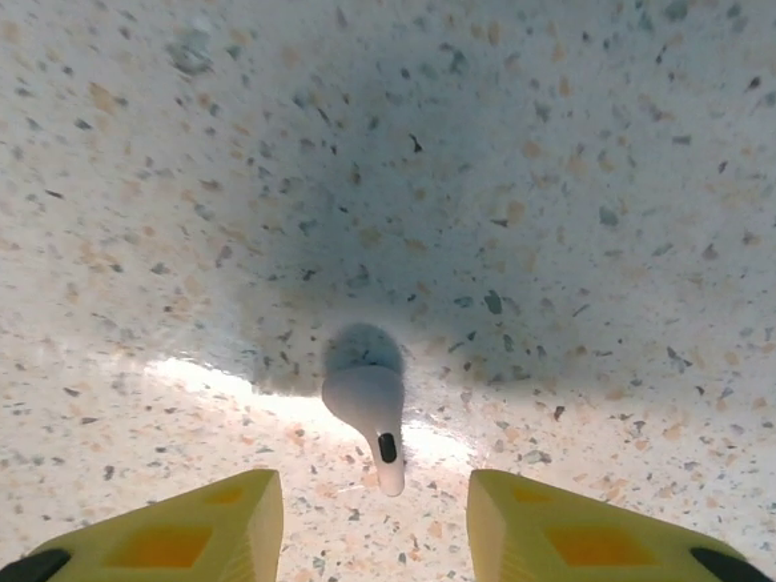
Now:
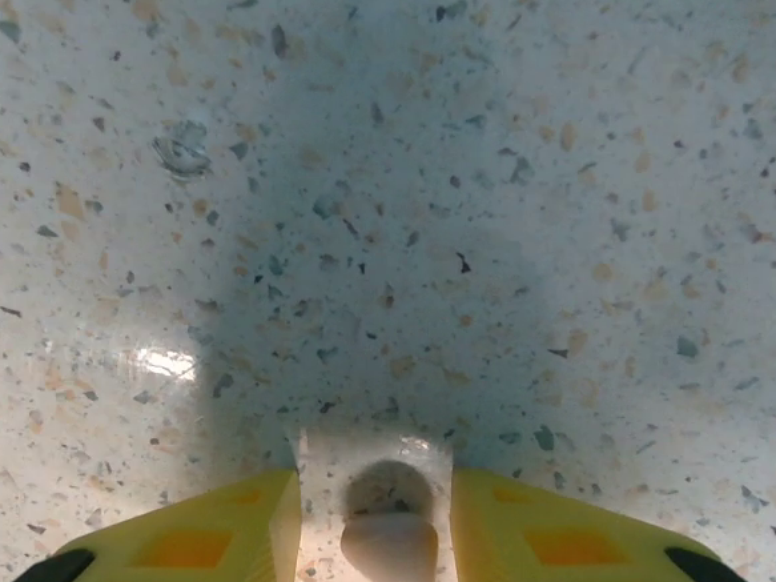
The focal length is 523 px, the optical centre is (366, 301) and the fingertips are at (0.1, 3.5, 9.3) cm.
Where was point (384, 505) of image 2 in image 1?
[360, 366]
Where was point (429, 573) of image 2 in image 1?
[395, 414]
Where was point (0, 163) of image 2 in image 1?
[49, 67]
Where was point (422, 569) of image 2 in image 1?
[389, 410]
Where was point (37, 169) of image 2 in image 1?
[77, 72]
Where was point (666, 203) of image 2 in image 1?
[579, 87]
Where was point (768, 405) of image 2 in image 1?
[683, 270]
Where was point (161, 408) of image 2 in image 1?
[174, 278]
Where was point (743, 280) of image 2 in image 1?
[650, 154]
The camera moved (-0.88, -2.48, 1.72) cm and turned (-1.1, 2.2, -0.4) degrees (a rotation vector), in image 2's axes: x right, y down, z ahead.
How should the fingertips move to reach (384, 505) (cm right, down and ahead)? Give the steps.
In image 1: (360, 366)
Lens distortion: small
Corrected for the turn = (360, 366) rotated by (1.1, -2.2, 0.4) degrees = (340, 356)
Parallax in y = 356 - 505 = -149 px
Pixels from centre = 356 - 301 = 55 px
Depth = (focal length * move down - pixels from centre * move ahead) / parallax = (523 * (-2.48) - 55 * 1.72) / (-149) = (-1297.04 - 94.6) / (-149) = -1391.64 / (-149) = 9.3 cm
Right of the camera = (x - centre x) * depth / focal length = (384 - 366) * 9.3 / 523 = 0.3 cm
Down from the camera = (y - centre y) * depth / focal length = (505 - 301) * 9.3 / 523 = 3.6 cm
Offset = (right, down, depth) - fingertips = (0.3, 3.6, 9.3) - (0.1, 3.5, 9.3) = (0.2, 0.1, 0.0) cm
Would closing now pinch that exact spot? yes
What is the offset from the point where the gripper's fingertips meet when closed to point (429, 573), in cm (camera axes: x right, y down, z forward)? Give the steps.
In image 1: (395, 414)
Lens distortion: small
Corrected for the turn = (395, 414) rotated by (1.1, -2.2, 0.4) degrees = (374, 404)
Parallax in y = 404 - 573 = -169 px
Pixels from centre = 404 - 301 = 103 px
Depth = (focal length * move down - pixels from centre * move ahead) / parallax = (523 * (-2.48) - 103 * 1.72) / (-169) = (-1297.04 - 177.16) / (-169) = -1474.2 / (-169) = 8.7 cm
Right of the camera = (x - centre x) * depth / focal length = (429 - 366) * 8.7 / 523 = 1.0 cm
Down from the camera = (y - centre y) * depth / focal length = (573 - 301) * 8.7 / 523 = 4.5 cm
Offset = (right, down, depth) - fingertips = (1.0, 4.5, 8.7) - (0.1, 3.5, 9.3) = (0.9, 1.0, -0.6) cm
Would closing now pinch that exact spot? yes
